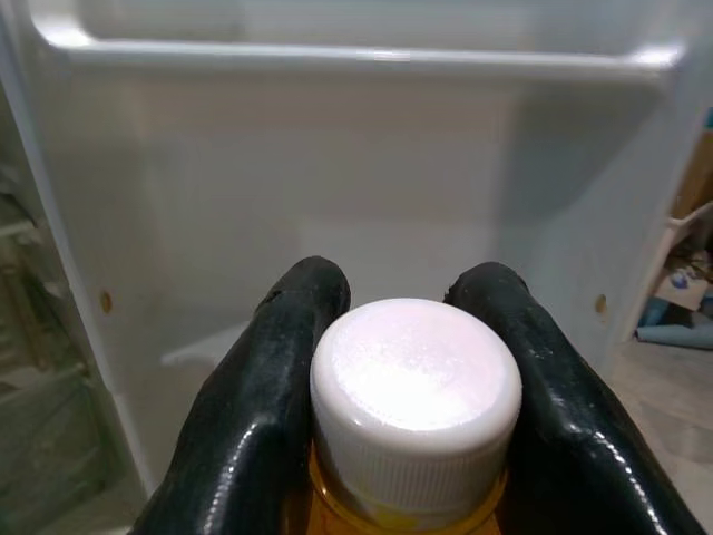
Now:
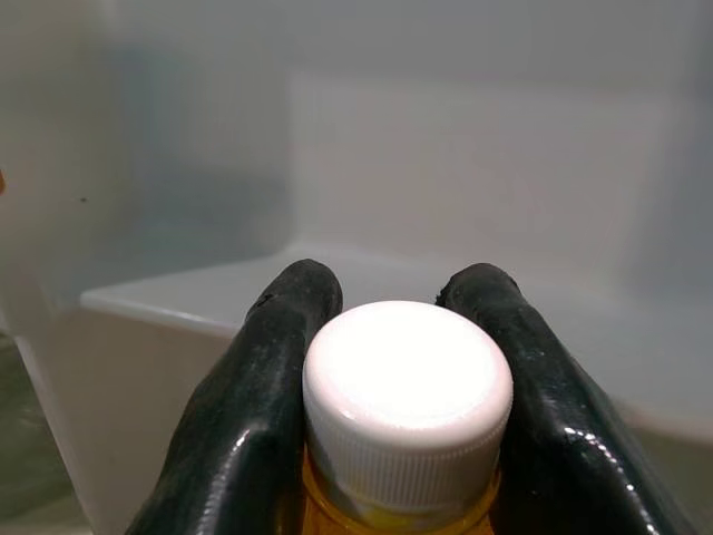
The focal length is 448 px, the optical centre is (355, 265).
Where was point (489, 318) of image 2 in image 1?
on the gripper
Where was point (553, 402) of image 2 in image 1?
on the gripper
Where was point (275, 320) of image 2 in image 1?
on the gripper
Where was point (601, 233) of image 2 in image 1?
hidden
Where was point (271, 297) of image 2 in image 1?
on the gripper
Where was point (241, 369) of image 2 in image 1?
on the gripper
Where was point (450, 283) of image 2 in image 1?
on the gripper
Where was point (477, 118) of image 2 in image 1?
[379, 244]
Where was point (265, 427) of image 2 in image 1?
on the gripper
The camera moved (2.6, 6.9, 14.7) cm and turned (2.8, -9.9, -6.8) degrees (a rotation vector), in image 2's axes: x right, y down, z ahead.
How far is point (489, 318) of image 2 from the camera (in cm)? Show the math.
Match in image 1: it moves with the camera, so can't triangulate
Depth ≈ 7.2 cm
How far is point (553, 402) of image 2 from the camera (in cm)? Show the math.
Match in image 1: it moves with the camera, so can't triangulate
Depth ≈ 5.8 cm
